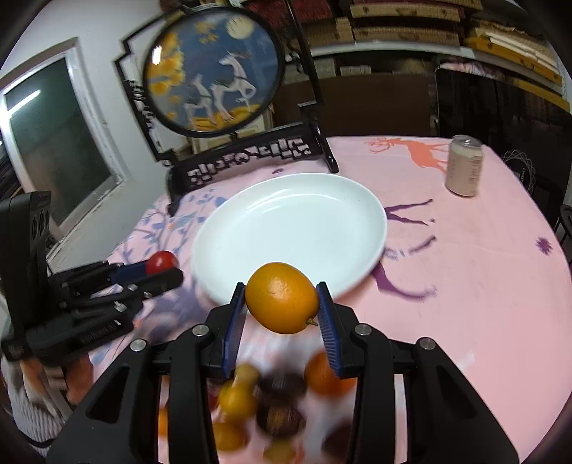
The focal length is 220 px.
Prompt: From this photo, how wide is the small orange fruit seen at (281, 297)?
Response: about 0.037 m

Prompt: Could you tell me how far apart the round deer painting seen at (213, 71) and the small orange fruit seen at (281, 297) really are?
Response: about 0.448 m

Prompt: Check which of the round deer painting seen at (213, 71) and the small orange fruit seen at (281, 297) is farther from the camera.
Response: the round deer painting

